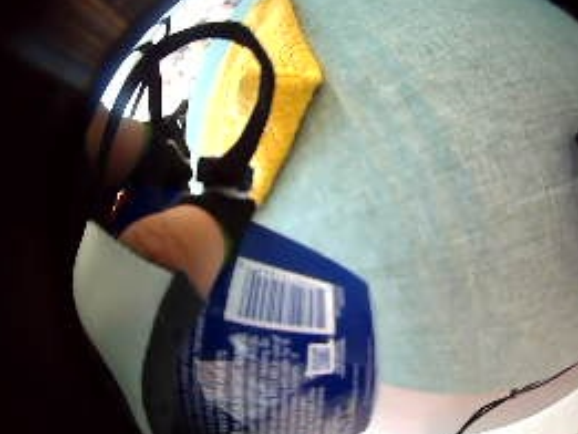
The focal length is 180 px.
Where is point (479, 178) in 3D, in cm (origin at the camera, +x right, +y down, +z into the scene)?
(8.9, -2.1, 5.1)

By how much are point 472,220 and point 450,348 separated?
0.340ft

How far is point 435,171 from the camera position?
70 millimetres

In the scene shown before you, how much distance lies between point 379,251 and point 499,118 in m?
0.11

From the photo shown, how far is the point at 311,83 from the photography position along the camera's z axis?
0.334 feet

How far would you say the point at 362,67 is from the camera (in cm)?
8.7

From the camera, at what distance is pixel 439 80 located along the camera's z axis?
0.05 m

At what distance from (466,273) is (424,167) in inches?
2.66

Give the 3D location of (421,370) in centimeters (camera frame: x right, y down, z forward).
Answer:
(10.2, 14.3, 9.0)

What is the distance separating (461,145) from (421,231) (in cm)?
5.4

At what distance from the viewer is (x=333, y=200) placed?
12.6cm

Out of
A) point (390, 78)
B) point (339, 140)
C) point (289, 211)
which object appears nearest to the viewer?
point (390, 78)

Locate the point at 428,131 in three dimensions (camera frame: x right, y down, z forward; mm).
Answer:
(68, -47, 68)

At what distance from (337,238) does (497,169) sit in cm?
11.3

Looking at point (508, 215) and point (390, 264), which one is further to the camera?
point (390, 264)

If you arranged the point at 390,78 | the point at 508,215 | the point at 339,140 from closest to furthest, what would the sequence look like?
the point at 508,215
the point at 390,78
the point at 339,140

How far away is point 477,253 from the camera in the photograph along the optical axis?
0.186ft

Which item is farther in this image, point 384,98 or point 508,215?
point 384,98

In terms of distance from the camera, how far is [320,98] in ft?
0.38

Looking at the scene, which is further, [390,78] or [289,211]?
[289,211]

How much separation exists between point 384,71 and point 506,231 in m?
0.12

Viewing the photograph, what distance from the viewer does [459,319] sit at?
0.07m

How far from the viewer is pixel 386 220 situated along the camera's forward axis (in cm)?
9.7
